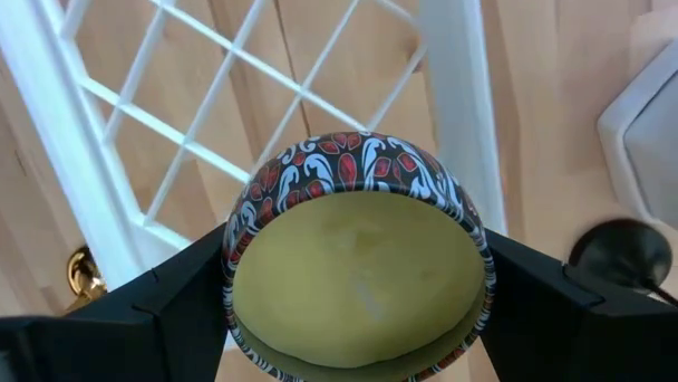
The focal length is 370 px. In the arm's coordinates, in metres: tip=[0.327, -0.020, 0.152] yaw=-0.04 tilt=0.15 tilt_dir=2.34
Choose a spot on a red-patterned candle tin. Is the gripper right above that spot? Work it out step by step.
Red-patterned candle tin: at (357, 264)
Where the gripper would land: (355, 242)
Offset right in the image ≈ 0.001 m
Offset up in the image ≈ 0.002 m
Image right, in the arm's axes = (cos(yaw), sin(yaw)) = (cos(-0.04), sin(-0.04)) = (0.999, -0.040)
Image up, in the arm's axes = (-sin(yaw), cos(yaw)) = (0.040, 0.999)
Move = offset right · image right + offset up · image up = 0.001 · (0.999, -0.040) + 0.002 · (0.040, 0.999) = (0.001, 0.002) m
Target = tip + move = (0.327, -0.020) + (0.001, 0.002) = (0.328, -0.018) m
Length of the move = √(0.001² + 0.002²) = 0.002 m
Lined up (within 0.02 m)? 0.002 < 0.02, so yes
